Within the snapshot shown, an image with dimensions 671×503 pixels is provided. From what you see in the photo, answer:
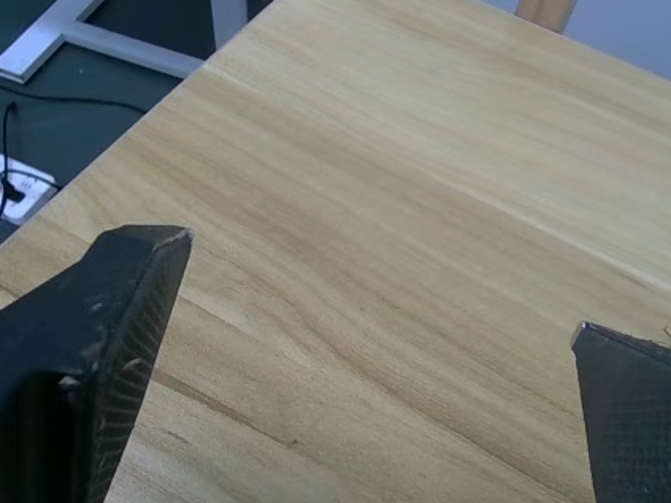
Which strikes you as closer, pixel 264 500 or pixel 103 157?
pixel 264 500

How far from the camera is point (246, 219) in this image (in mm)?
246

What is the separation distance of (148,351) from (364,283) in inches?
5.83

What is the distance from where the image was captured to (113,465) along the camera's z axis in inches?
2.90

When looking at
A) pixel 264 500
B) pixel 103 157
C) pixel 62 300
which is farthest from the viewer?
pixel 103 157

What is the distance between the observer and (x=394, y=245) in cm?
23.2

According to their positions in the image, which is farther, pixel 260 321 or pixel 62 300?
pixel 260 321

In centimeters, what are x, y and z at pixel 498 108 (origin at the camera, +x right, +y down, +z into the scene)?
(7.0, -6.1, 27.0)

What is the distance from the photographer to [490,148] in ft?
0.840

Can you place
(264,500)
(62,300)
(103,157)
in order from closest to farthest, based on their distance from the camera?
(62,300), (264,500), (103,157)

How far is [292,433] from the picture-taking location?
19.1 centimetres

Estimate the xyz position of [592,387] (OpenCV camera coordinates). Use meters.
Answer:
(0.039, 0.021, 0.094)

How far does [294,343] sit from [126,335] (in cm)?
14.5

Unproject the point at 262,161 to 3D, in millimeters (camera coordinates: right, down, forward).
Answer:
(-31, -38, 264)

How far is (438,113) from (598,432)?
0.659ft

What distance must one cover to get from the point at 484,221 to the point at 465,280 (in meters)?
0.028

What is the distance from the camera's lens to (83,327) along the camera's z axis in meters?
0.065

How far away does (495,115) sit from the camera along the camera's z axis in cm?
26.8

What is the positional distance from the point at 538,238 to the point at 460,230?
2.8 cm

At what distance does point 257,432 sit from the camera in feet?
0.632

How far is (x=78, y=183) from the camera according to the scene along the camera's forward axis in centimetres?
24.7

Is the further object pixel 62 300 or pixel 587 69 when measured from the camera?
pixel 587 69

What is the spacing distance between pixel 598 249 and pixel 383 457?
0.108 m
